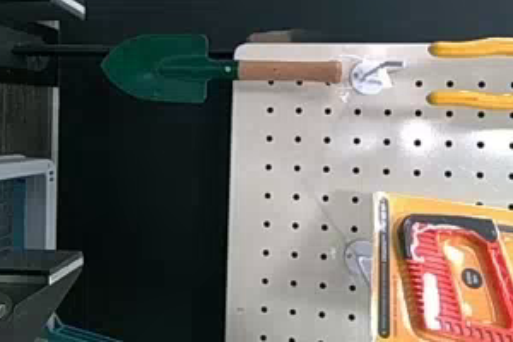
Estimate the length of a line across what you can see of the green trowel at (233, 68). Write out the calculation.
Actual size ≈ 20.5 cm
Endpoints: (103, 68), (341, 68)
Size in the image = 341 − 103 = 238 px
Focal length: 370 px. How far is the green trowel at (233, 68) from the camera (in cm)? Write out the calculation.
Depth = focal length × actual size ÷ size in the image = 370 × 20.5 ÷ 238 = 31.9 cm
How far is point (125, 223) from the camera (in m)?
0.460
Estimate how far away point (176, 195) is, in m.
0.448
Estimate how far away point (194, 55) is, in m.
0.332
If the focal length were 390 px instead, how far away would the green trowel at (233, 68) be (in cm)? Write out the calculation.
Depth = focal length × actual size ÷ size in the image = 390 × 20.5 ÷ 238 = 33.6 cm
